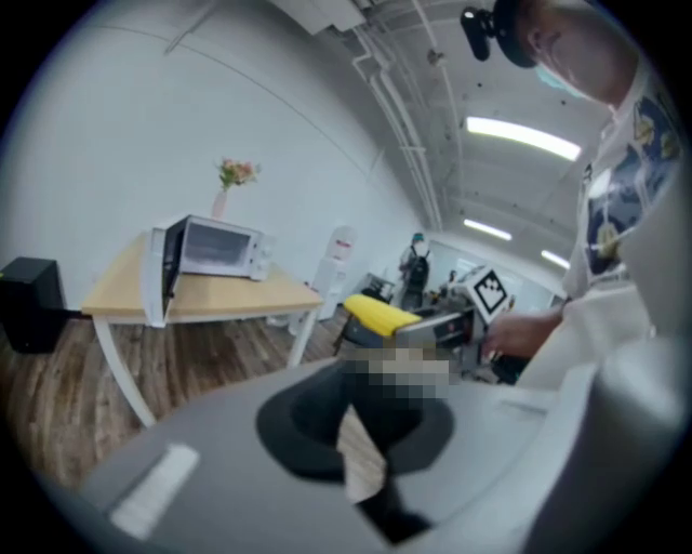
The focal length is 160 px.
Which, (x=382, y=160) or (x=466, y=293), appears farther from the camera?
(x=382, y=160)

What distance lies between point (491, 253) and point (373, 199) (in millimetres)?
4242

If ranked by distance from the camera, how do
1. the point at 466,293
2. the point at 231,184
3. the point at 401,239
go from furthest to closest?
the point at 401,239
the point at 231,184
the point at 466,293

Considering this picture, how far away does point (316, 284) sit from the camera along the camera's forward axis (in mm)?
2236

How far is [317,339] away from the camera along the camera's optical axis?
1778 mm

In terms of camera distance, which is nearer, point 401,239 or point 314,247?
point 314,247

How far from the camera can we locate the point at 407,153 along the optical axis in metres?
2.05

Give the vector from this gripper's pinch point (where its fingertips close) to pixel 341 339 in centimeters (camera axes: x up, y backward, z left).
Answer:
(-52.3, -134.4, 6.4)

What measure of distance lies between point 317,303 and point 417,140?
7.843 ft

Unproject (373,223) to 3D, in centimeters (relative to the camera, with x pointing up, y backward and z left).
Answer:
(96.8, -282.7, -47.4)

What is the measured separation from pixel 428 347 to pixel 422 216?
17.437ft

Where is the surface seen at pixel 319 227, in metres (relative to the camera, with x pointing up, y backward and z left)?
(0.623, -1.984, 0.348)

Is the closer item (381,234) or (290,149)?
(290,149)

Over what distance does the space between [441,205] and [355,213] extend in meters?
3.41

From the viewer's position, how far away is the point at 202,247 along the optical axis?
0.56 metres

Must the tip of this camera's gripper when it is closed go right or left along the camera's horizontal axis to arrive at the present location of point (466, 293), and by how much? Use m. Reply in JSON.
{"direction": "right", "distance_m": 0.160}

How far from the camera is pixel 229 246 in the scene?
65.4cm

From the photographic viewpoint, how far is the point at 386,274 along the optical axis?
12.643 ft

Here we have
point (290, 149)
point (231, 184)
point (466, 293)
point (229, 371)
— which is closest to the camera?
point (466, 293)

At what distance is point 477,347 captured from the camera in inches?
7.87

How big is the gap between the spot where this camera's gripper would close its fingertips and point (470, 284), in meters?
0.19

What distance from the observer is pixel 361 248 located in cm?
286.3

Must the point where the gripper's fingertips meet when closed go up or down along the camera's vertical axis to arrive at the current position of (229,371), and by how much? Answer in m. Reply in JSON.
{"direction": "down", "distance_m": 0.629}

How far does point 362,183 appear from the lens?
2214 mm

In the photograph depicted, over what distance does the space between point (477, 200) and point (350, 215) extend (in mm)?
3781

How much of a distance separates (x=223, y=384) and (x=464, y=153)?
4.87 meters

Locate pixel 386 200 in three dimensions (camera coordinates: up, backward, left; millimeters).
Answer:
(1433, -2839, -736)
